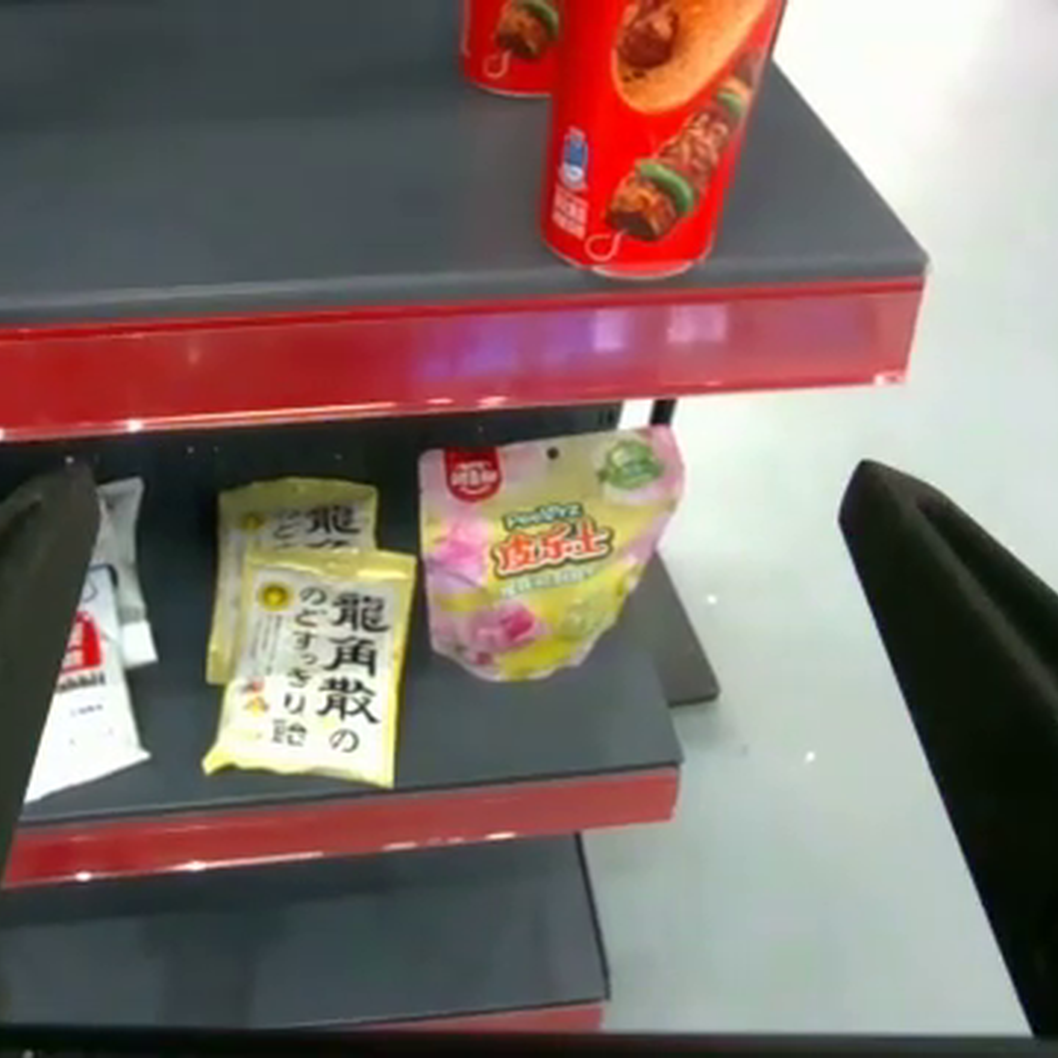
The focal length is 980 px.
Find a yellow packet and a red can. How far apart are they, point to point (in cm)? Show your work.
Yellow packet: pixel (312, 695), depth ≈ 69.9 cm
Red can: pixel (501, 54), depth ≈ 43.9 cm
Gap in the image plane ≈ 35.0 cm
Depth gap = 69.9 - 43.9 = 26.0 cm
Straight-line distance = √(gap in the image plane² + depth gap²) = √(35.0² + 26.0²) = 43.6 cm
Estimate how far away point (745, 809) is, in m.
1.281
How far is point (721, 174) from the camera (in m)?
0.330
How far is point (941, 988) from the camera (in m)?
1.167
